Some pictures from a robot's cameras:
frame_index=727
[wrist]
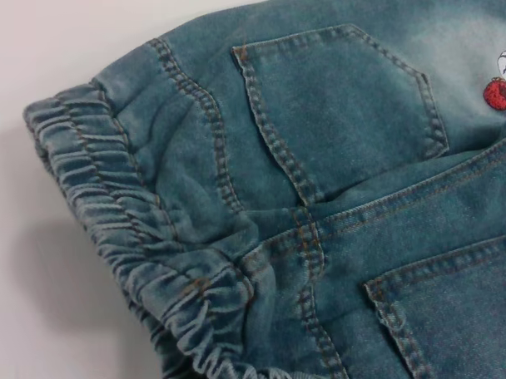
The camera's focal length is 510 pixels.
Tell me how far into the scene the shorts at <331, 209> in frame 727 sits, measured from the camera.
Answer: ~24.7 centimetres
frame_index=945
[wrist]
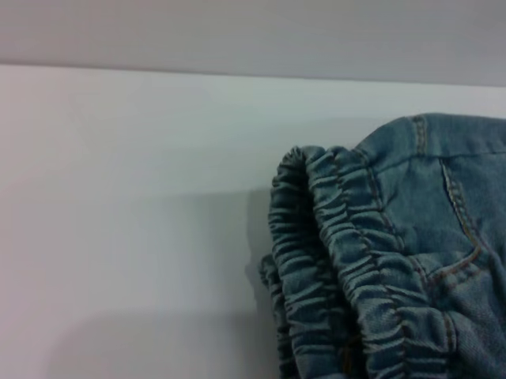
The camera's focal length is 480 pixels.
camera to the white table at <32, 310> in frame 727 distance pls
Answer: ~22.9 centimetres
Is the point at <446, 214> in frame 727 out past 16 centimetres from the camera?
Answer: yes
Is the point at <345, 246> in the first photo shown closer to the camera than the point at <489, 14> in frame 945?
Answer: yes
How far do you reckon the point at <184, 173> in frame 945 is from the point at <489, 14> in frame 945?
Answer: ~25.4 centimetres
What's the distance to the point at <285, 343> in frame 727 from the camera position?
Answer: ~23.6 centimetres
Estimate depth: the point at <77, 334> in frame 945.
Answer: ~21.1 centimetres
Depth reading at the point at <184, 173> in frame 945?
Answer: ~28.2 centimetres
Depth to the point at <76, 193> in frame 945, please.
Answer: ~26.0 centimetres
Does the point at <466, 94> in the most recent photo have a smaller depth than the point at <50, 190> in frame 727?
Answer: no
